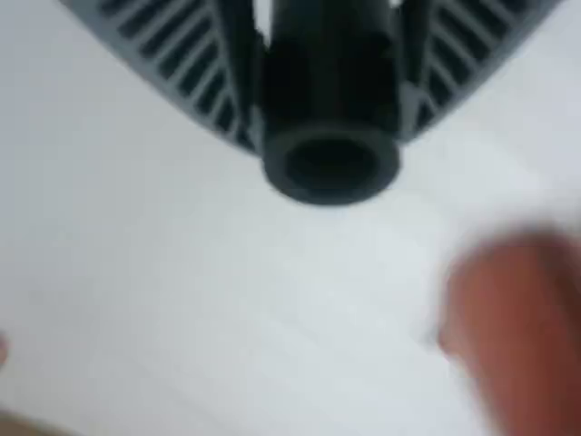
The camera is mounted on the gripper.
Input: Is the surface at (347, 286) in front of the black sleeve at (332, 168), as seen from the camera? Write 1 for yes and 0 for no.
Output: 0
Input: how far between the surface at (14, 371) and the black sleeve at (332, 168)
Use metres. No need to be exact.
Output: 0.25 m
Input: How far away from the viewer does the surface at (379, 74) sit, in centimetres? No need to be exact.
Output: 6 cm
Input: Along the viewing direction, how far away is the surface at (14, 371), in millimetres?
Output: 232 mm
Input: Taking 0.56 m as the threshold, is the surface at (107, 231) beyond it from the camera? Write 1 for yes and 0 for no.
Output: 0
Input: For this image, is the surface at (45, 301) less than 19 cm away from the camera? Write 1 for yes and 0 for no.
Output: 0
